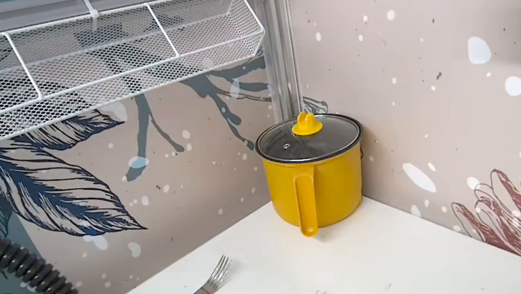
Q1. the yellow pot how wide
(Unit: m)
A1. Best guess: 0.149 m.

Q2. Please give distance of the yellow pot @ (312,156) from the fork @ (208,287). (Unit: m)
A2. It's about 0.229 m.

